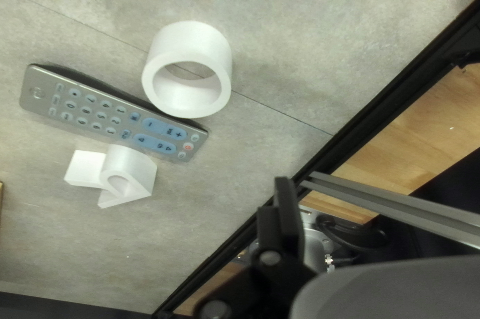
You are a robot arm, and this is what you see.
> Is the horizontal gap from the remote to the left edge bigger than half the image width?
No
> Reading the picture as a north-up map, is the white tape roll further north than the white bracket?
Yes
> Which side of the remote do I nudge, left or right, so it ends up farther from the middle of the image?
Right
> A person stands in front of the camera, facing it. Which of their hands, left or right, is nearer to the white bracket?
Right
